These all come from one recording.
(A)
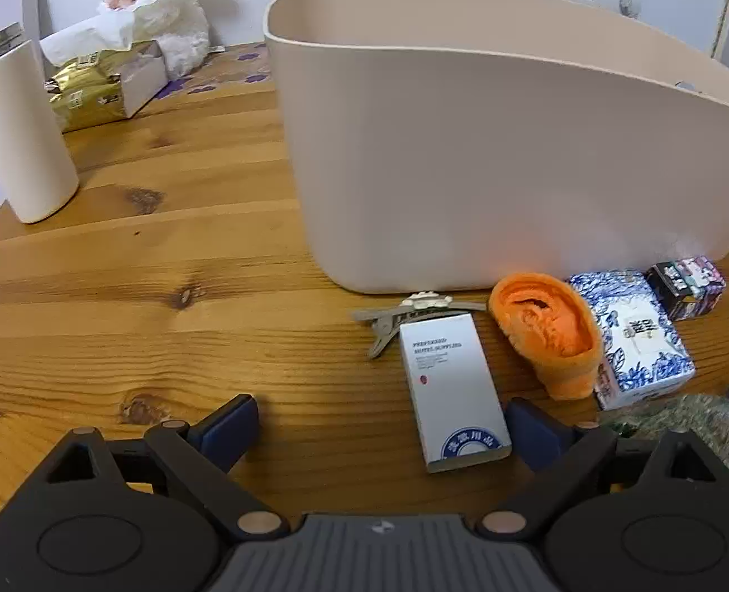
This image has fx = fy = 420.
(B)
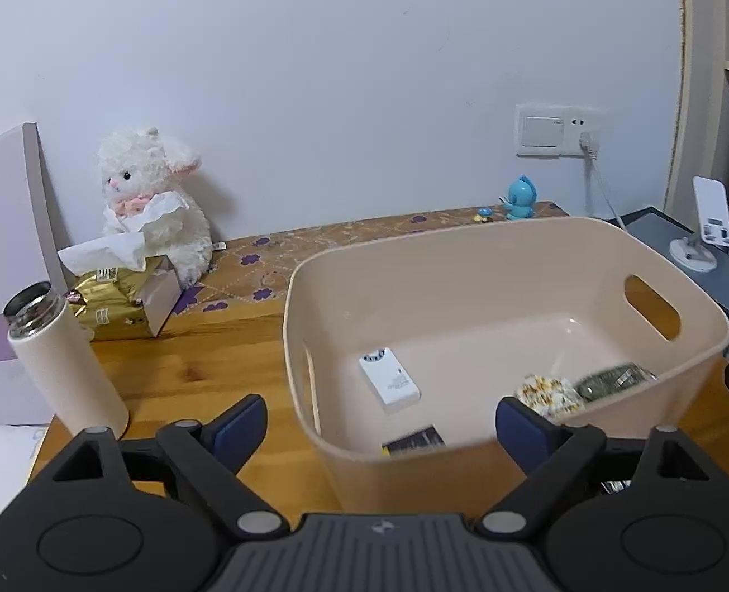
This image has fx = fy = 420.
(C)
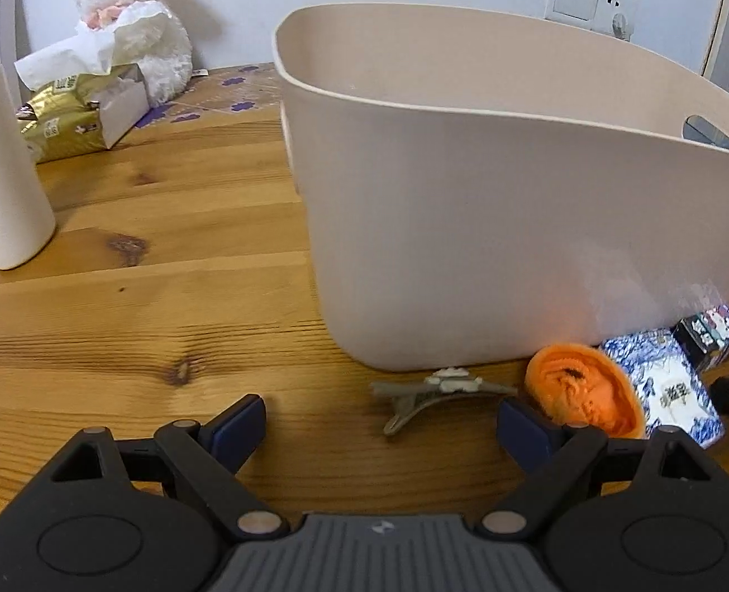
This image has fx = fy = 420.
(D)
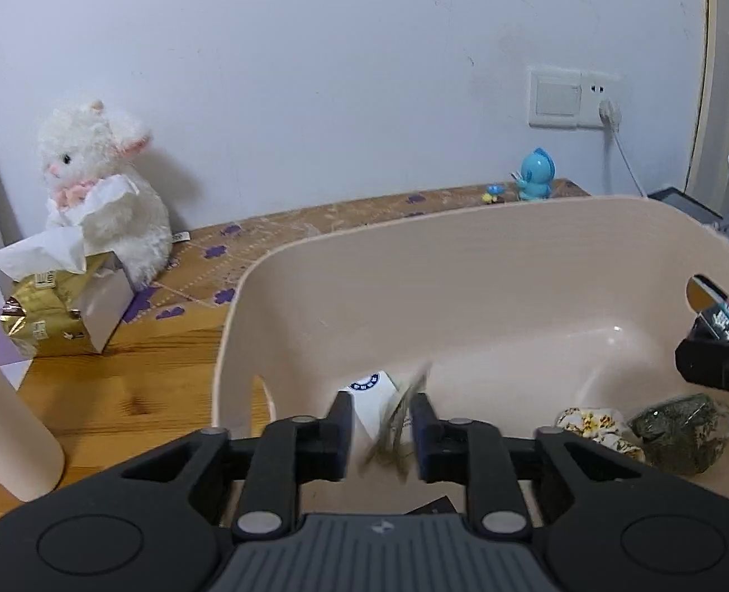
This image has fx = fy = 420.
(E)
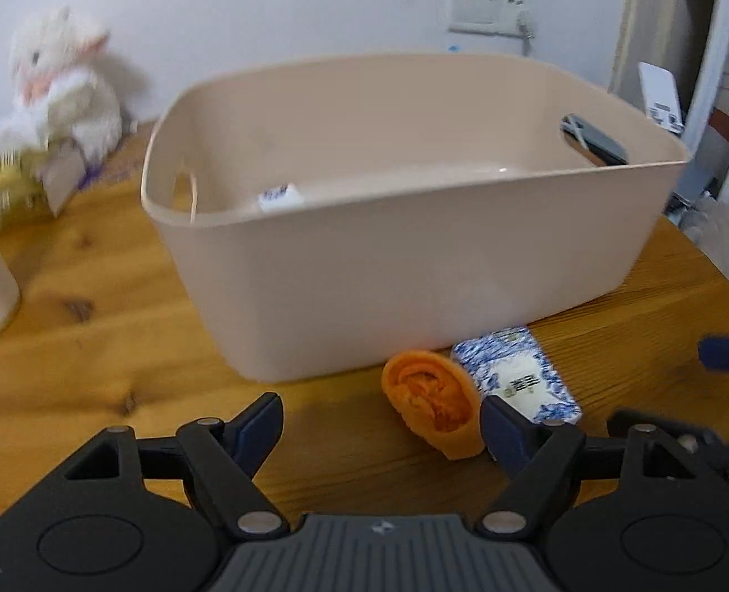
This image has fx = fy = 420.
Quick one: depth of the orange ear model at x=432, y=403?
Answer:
18.9 centimeters
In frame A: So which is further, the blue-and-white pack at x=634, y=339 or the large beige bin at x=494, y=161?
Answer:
the blue-and-white pack
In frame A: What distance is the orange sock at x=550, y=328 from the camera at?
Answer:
16.2 centimeters
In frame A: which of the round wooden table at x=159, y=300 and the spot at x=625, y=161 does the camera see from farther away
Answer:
the round wooden table at x=159, y=300
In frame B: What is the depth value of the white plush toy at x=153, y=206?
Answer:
48.2 centimeters
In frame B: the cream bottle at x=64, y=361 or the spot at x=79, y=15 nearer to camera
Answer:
the cream bottle at x=64, y=361
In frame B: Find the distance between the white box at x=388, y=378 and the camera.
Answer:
35.1 centimeters
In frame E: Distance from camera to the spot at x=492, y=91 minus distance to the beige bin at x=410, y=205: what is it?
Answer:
18.5 centimeters
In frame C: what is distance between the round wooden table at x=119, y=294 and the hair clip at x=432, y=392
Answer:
17.4 centimeters
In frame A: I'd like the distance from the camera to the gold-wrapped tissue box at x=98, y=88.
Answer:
33.0 centimeters
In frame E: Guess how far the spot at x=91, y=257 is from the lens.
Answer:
30.6 centimeters
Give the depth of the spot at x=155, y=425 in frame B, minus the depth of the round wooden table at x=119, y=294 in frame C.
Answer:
13.9 centimeters
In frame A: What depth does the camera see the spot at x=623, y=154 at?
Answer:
12.4 centimeters
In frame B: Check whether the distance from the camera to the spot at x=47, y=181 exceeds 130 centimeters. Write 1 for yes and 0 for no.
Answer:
0
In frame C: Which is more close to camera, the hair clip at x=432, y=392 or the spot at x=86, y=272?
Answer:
the hair clip at x=432, y=392
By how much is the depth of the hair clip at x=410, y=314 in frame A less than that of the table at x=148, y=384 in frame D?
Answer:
13.5 centimeters
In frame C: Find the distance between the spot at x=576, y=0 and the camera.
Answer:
45.7 centimeters
